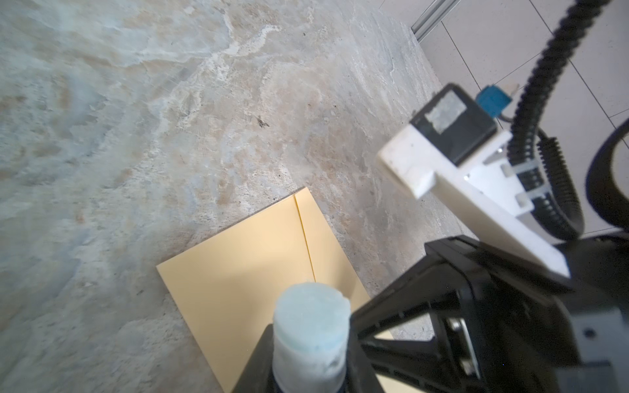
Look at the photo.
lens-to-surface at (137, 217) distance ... 11.1 cm
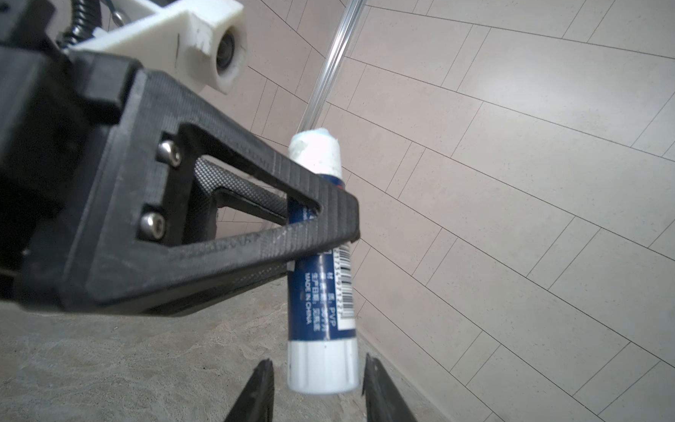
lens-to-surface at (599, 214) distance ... 48.4 cm
